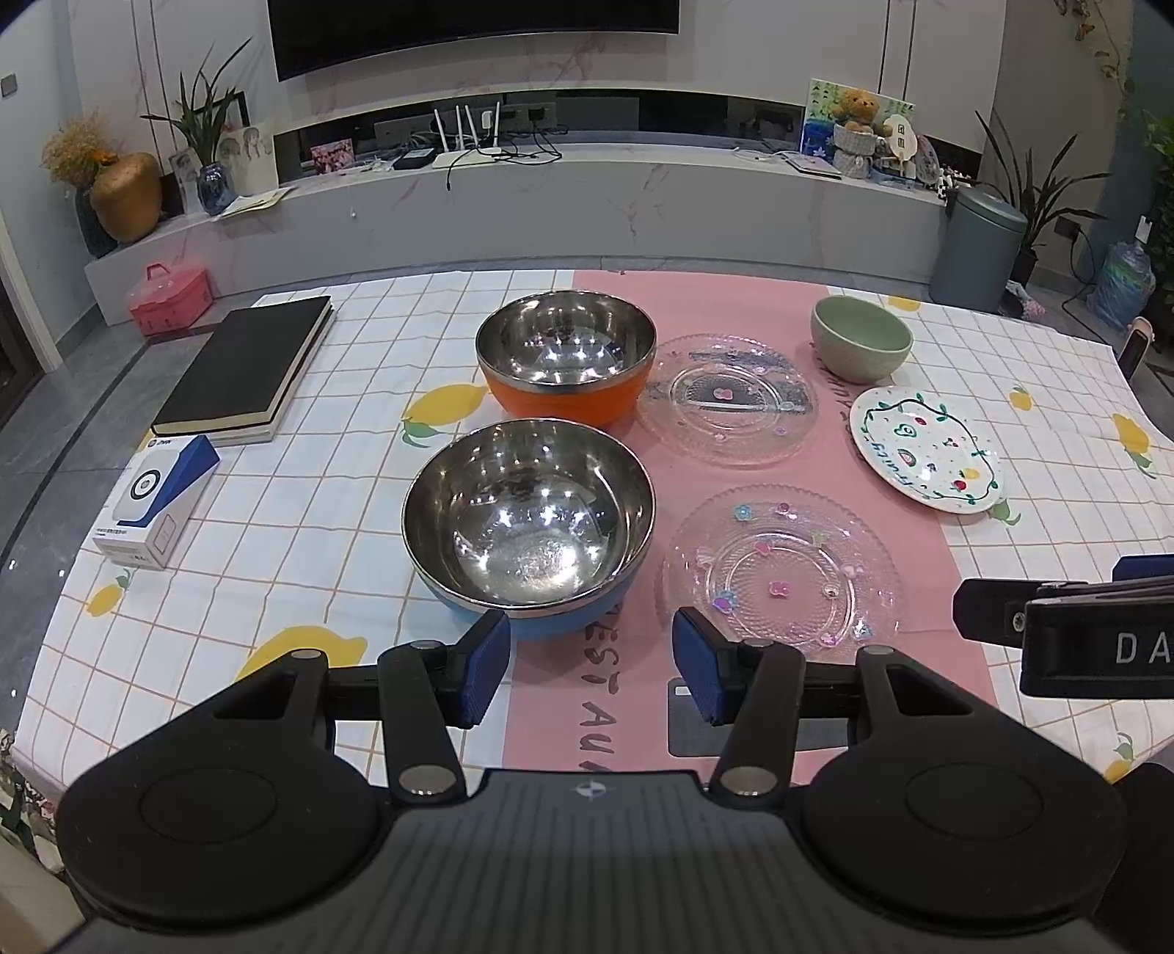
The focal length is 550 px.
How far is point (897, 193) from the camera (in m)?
1.31
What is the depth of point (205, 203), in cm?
131.8
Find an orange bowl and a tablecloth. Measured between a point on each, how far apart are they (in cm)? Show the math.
Orange bowl: at (565, 357), depth: about 40.9 cm
Tablecloth: at (309, 508), depth: about 36.4 cm
Offset across the image: about 21.9 cm
Depth offset = 40.9 - 36.4 = 4.5 cm
Straight-line distance = sqrt(offset across the image^2 + depth offset^2) = sqrt(21.9^2 + 4.5^2) = 22.4 cm
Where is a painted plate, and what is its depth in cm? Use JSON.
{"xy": [927, 450], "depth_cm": 39.0}
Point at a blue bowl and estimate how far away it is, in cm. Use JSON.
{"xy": [528, 516], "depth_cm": 31.6}
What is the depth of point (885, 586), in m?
0.31
